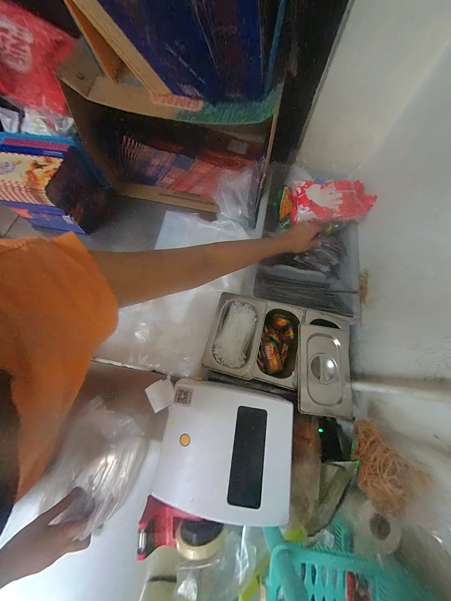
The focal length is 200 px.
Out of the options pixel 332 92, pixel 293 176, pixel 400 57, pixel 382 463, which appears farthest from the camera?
pixel 293 176

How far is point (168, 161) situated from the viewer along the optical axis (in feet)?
1.958

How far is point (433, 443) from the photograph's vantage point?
27.5 centimetres

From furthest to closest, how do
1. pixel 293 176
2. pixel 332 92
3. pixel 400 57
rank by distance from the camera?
pixel 293 176
pixel 332 92
pixel 400 57

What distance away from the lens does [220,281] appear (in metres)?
0.521

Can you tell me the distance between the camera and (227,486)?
297 mm

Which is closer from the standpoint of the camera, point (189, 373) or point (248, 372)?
point (248, 372)

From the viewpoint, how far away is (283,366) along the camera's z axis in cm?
47.2

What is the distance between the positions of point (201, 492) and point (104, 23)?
0.750 m

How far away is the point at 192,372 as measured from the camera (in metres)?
0.488

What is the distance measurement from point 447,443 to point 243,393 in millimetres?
273

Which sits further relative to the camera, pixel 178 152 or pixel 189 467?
pixel 178 152

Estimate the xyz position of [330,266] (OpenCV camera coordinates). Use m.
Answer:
(0.288, -0.093, 0.544)

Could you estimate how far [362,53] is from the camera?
44.5 centimetres

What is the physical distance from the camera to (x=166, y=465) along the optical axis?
313 millimetres

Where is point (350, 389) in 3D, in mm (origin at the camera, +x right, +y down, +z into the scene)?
(264, 189, 421)

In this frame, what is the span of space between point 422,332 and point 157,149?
755mm

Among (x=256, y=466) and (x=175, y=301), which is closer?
(x=256, y=466)

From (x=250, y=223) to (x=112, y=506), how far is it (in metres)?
0.732

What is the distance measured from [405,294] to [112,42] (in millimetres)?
720

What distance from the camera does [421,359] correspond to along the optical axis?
330 mm

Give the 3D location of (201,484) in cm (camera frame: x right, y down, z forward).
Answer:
(-3.6, 27.8, 30.1)

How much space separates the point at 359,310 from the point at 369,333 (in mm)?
61
